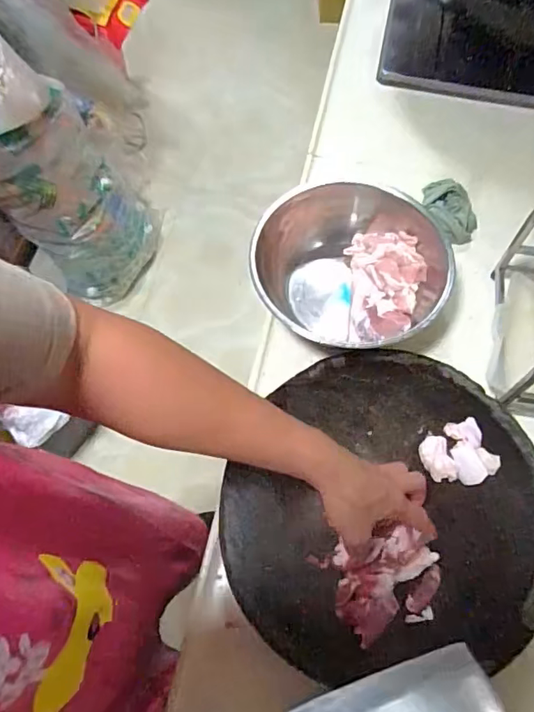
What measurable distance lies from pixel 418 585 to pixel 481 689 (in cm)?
10.0

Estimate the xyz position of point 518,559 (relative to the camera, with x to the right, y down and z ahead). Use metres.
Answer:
(0.271, 0.217, 0.522)

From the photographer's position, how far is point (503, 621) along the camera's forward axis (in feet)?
1.624

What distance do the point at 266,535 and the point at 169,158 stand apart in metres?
1.571

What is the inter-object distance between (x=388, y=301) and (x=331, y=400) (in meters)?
0.171

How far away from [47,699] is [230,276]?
1.416 m

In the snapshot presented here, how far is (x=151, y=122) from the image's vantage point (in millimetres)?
1898

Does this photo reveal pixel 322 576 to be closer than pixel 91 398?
No

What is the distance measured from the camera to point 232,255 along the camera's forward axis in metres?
1.680

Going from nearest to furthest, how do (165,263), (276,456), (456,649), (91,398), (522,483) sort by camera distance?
1. (91,398)
2. (276,456)
3. (456,649)
4. (522,483)
5. (165,263)

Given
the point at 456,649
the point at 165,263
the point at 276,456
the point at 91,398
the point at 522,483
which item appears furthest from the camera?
the point at 165,263

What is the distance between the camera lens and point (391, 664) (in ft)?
1.583

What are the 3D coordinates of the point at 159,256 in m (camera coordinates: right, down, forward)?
(-0.356, -0.342, 1.768)

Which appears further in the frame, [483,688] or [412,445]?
[412,445]

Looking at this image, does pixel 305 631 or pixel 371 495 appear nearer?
pixel 371 495

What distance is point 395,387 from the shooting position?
612 millimetres

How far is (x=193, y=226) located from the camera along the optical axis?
1.757m

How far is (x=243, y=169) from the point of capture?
1.709 m

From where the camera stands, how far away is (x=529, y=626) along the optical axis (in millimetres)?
491

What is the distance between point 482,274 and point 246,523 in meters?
0.494

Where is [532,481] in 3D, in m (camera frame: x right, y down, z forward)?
(0.301, 0.140, 0.546)

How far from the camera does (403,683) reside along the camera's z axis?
46.5 centimetres

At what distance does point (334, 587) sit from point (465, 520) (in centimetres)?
16.2
